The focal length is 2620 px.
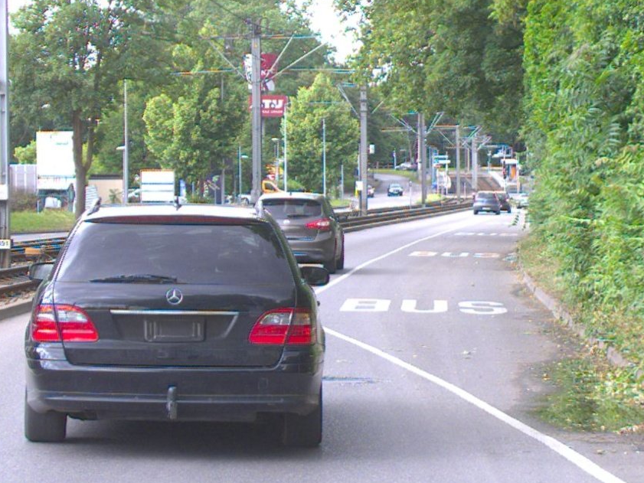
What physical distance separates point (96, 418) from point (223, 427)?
705 millimetres

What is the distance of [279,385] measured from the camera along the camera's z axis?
14463mm

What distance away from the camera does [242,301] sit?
1439 centimetres

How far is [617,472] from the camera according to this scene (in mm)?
14679

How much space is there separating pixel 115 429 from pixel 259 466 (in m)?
0.86

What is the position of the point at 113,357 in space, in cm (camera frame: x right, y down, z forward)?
(-114, 63, 1437)

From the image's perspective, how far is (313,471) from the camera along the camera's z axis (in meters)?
14.6

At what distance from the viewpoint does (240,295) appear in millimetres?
14420

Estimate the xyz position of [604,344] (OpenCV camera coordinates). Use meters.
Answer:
(2.87, 1.03, 26.65)

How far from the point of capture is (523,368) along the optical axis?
23.1 metres

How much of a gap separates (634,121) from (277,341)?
46.2ft

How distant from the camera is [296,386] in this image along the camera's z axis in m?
14.5

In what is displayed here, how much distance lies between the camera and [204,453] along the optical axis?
50.7 feet

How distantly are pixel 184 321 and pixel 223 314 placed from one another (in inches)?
8.5

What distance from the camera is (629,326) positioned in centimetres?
2574

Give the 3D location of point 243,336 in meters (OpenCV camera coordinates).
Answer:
(-0.42, 0.51, 14.12)
